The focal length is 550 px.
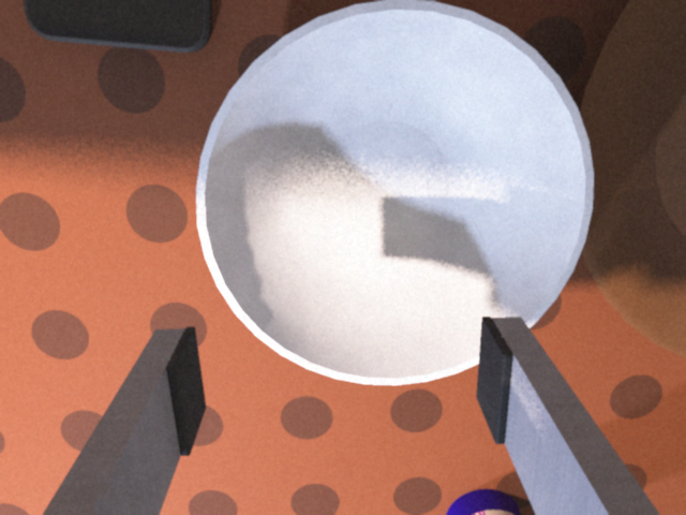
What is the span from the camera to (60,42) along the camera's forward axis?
22.0cm

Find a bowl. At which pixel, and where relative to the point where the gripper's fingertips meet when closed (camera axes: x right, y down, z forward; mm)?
(393, 190), offset (23, -55, 107)

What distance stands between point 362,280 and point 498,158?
0.08 metres

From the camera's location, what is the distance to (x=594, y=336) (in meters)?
0.28

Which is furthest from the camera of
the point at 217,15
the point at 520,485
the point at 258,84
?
the point at 520,485

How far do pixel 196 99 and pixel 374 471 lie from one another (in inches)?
8.35

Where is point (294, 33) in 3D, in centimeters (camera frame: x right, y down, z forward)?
(-1.6, -7.2, 17.7)

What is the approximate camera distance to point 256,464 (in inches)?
11.76

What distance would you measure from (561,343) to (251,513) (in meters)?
0.19

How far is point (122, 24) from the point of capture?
211 mm

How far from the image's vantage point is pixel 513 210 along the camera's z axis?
231 mm

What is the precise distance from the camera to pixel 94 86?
22.7 centimetres

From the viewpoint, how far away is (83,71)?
0.22 meters

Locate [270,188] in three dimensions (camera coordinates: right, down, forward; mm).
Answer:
(-30, -29, 230)

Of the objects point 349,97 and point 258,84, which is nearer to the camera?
point 258,84

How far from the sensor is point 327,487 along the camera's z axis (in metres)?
0.31

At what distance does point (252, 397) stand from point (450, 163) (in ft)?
0.50

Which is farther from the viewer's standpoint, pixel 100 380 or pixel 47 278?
pixel 100 380
